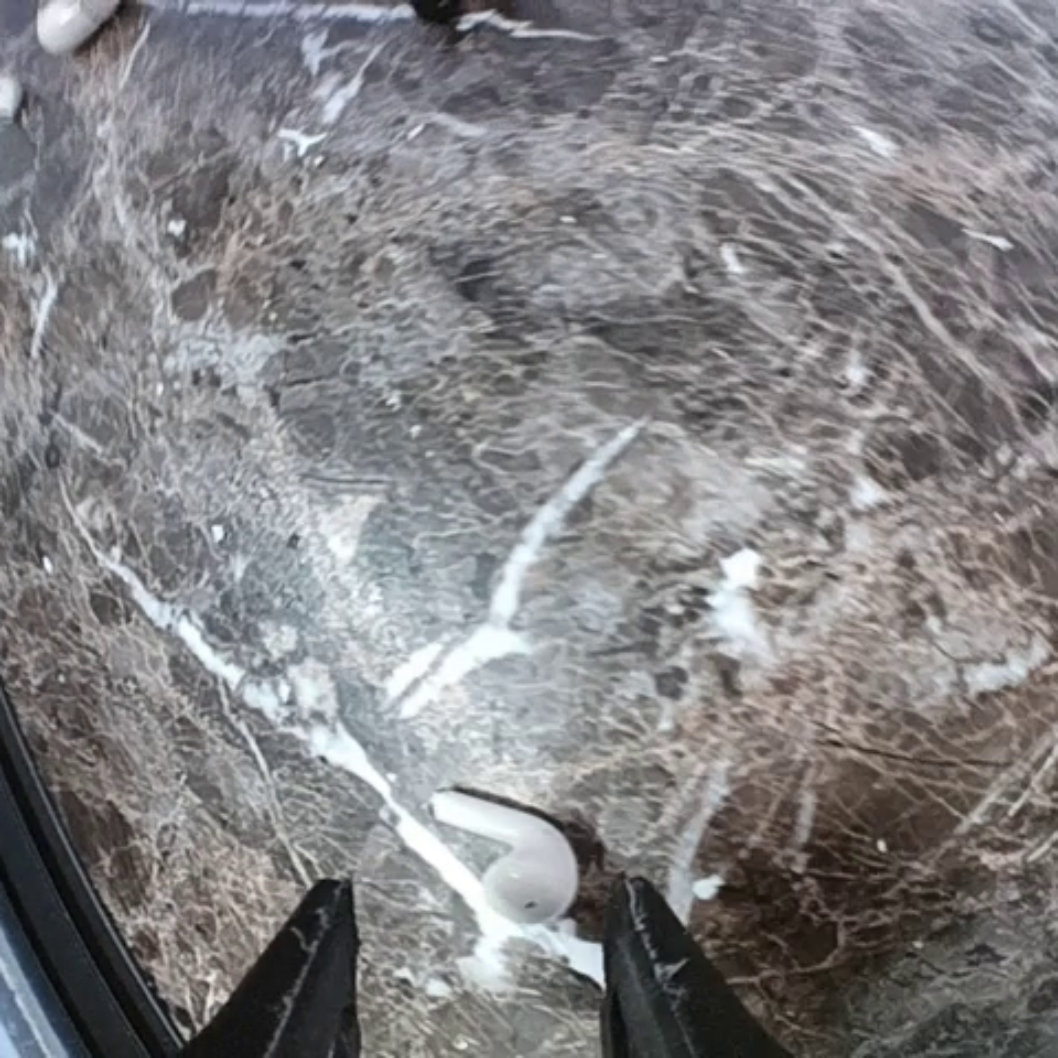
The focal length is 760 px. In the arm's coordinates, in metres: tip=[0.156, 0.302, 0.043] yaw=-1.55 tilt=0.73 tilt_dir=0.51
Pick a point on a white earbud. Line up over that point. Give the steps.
White earbud: pixel (530, 882)
Spot straight below the gripper: (555, 859)
Error right in the image ≈ -0.005 m
Error up in the image ≈ -0.005 m
Image right, in the arm's axes = (cos(yaw), sin(yaw)) = (cos(-1.55), sin(-1.55)) = (0.021, -1.000)
Image up, in the arm's axes = (-sin(yaw), cos(yaw)) = (1.000, 0.021)
Move = error right × image right + error up × image up = -0.005 × (0.021, -1.000) + (-0.005) × (1.000, 0.021) = (-0.005, 0.005) m
New position = tip + move = (0.156, 0.302) + (-0.005, 0.005) = (0.151, 0.307) m
Length of the move = √((-0.005)² + 0.005²) = 0.007 m
Lined up to begin with (within 0.02 m)? 0.007 < 0.02, so yes
